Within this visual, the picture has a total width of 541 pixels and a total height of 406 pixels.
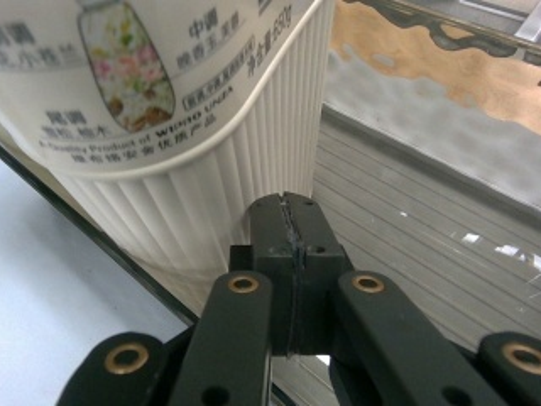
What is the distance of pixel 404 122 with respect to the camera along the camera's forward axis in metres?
0.20

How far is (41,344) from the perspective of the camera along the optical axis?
0.534 ft

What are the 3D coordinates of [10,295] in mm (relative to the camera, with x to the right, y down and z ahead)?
(-129, 46, 175)

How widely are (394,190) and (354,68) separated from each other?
0.225 ft

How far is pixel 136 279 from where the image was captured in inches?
6.82

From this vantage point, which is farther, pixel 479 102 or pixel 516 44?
pixel 479 102

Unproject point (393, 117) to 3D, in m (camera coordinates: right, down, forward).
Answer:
(0.067, -0.047, 0.207)

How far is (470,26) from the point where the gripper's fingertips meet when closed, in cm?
11.4

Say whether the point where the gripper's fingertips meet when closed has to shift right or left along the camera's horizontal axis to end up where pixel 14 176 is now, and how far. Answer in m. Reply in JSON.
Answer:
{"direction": "left", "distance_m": 0.157}

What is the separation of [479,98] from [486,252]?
0.235 ft

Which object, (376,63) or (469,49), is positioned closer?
(469,49)

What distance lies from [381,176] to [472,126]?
4.8 centimetres

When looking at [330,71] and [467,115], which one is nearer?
[467,115]

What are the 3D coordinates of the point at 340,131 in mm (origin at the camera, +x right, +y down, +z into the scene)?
(41, -42, 219)

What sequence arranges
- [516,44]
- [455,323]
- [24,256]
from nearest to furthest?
[516,44]
[455,323]
[24,256]

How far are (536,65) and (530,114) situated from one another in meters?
0.02

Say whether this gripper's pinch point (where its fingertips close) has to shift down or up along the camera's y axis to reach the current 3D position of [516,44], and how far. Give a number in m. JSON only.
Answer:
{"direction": "up", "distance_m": 0.066}

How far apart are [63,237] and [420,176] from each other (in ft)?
0.64

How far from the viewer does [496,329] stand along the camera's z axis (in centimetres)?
16.2

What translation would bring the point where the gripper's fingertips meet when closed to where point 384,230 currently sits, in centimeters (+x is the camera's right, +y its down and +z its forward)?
(5.4, 0.7, 7.4)

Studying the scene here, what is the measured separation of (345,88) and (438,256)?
10.4 centimetres

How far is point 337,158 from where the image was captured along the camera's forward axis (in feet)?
0.69

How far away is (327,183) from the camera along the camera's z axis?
0.662 ft

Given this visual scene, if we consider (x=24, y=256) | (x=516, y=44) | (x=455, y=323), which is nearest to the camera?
(x=516, y=44)

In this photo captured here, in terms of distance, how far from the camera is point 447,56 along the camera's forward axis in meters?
0.16

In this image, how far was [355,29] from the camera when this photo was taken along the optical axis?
0.18 m

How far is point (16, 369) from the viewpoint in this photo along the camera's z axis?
15.7cm
